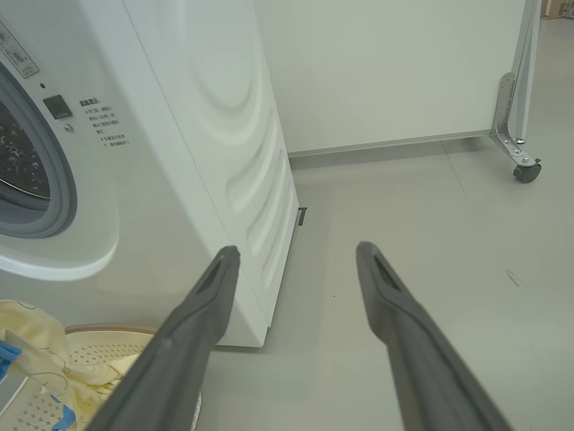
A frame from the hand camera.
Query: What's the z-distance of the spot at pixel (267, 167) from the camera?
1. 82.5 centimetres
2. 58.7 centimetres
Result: 2
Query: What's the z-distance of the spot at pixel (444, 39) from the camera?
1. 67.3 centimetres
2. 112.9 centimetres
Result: 1
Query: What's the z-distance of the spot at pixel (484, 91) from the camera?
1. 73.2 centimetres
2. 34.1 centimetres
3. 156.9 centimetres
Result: 1
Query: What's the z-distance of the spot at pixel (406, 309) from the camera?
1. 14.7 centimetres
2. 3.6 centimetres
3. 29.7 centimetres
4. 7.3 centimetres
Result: 4
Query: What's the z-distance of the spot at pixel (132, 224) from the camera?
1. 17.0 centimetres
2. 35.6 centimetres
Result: 2
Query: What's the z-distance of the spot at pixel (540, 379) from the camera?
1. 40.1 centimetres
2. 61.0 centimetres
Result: 1
